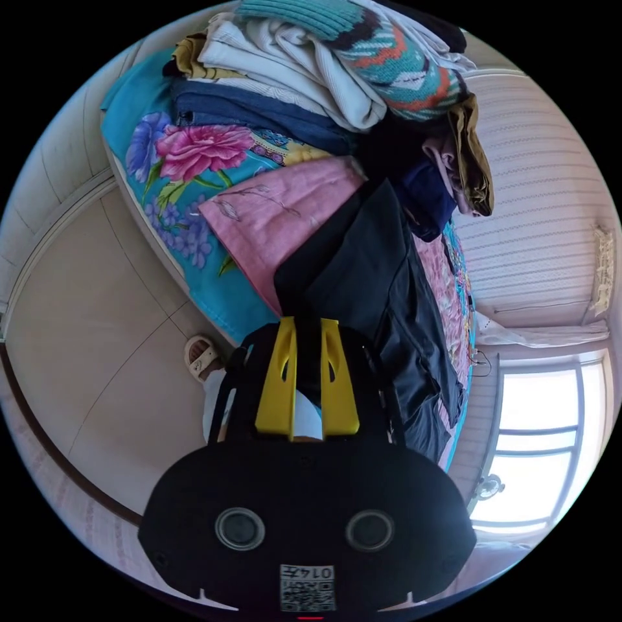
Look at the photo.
- Who's closer to the camera, pixel (x=240, y=280) or pixel (x=265, y=423)?
- Pixel (x=265, y=423).
- Who's closer to the camera, pixel (x=173, y=377) or pixel (x=190, y=275)?
- Pixel (x=190, y=275).
- Who's closer to the camera, pixel (x=472, y=260) or pixel (x=216, y=273)?
- Pixel (x=216, y=273).
- How far does pixel (x=162, y=338) lie from the point of view of this shot?
- About 627 mm.
- Can you measure pixel (x=173, y=377) to pixel (x=162, y=338)?
- About 176 mm.
